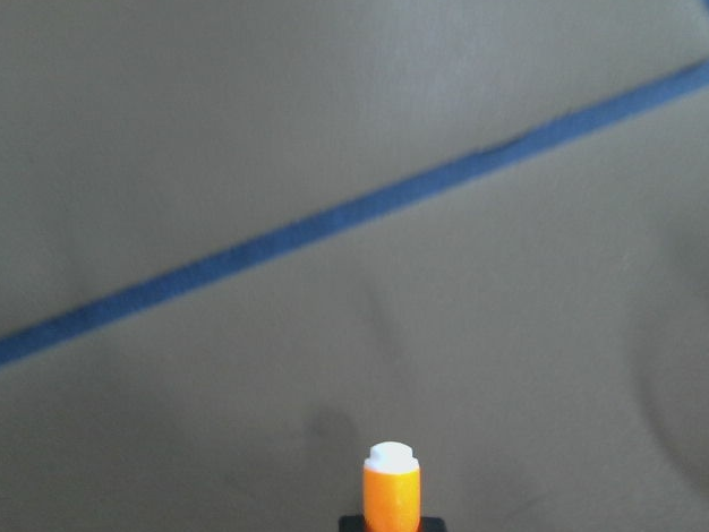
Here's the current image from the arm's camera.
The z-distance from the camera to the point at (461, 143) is 0.199 m.
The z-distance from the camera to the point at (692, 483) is 0.176 m.
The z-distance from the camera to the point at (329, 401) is 0.184 m.
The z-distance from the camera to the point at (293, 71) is 0.205 m.
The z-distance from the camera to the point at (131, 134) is 0.203 m.
